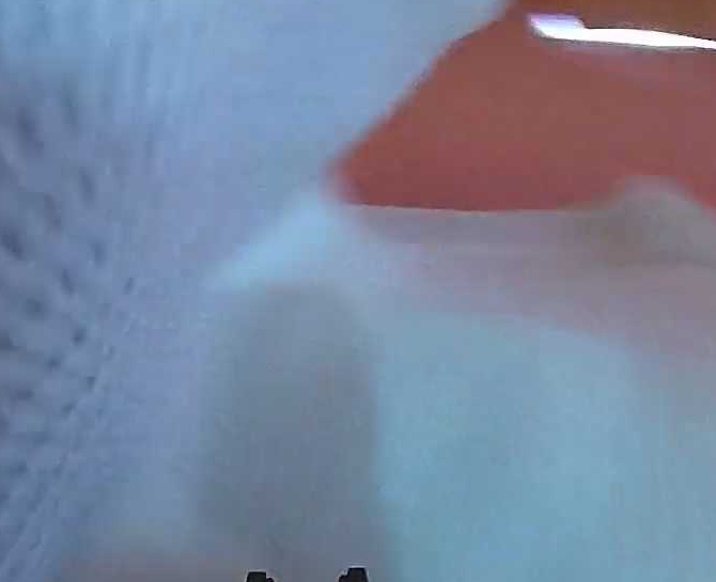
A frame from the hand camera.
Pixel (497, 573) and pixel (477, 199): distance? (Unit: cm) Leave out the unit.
14.3
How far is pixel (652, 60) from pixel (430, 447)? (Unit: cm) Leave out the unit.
25.0
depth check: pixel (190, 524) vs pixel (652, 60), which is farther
pixel (652, 60)
